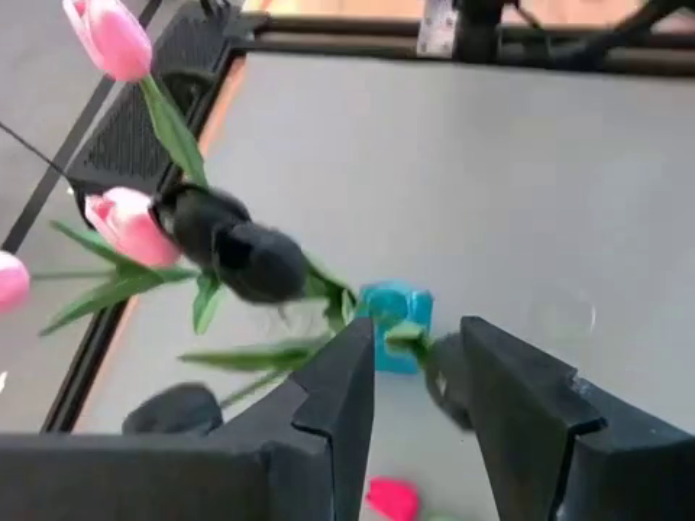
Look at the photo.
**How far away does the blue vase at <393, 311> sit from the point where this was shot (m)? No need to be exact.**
approx. 0.38 m

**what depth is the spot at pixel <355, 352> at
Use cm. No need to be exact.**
approx. 9 cm

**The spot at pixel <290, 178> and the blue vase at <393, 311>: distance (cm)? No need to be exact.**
approx. 29 cm

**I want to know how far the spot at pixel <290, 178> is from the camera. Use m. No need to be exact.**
approx. 0.61 m

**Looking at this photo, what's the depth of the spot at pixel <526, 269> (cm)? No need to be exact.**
approx. 50 cm

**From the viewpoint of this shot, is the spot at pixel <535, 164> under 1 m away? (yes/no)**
yes

